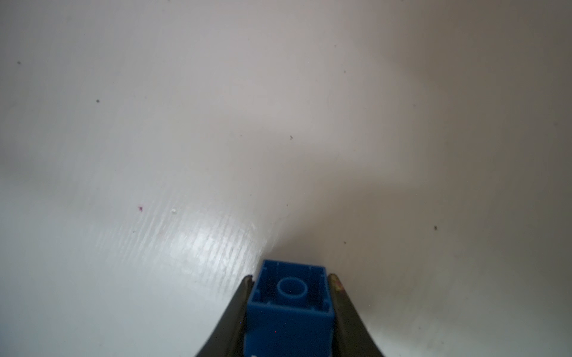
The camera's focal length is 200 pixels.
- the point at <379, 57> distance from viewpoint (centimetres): 9.3
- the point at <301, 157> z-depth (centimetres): 9.7
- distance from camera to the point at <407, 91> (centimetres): 9.4
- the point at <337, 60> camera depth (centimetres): 9.3
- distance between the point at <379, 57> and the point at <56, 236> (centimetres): 17.8
